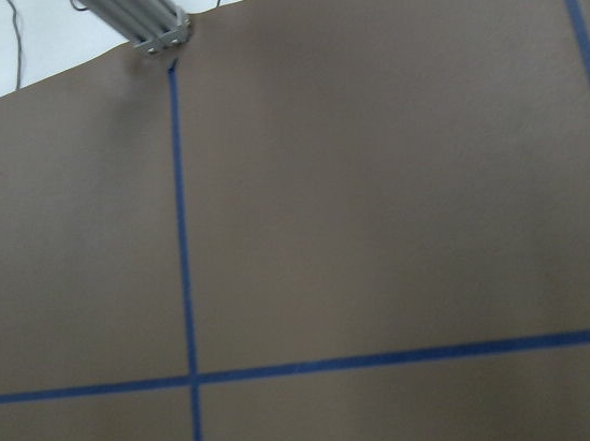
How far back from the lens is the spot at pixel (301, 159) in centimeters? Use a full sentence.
Relative to the camera, the spot at pixel (301, 159) sits at a depth of 48.3 centimeters.
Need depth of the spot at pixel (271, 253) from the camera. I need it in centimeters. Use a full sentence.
The distance between the lens and the spot at pixel (271, 253) is 47.4 centimeters.
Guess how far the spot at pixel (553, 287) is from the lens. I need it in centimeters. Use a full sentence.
The spot at pixel (553, 287) appears at a camera distance of 37.6 centimeters.
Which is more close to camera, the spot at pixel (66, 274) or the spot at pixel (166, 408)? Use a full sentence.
Between the spot at pixel (66, 274) and the spot at pixel (166, 408), the one more in the foreground is the spot at pixel (166, 408).
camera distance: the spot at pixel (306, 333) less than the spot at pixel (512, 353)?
Nope.
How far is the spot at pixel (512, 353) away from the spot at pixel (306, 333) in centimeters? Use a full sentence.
A straight line from the spot at pixel (512, 353) to the spot at pixel (306, 333) would be 16.8 centimeters long.
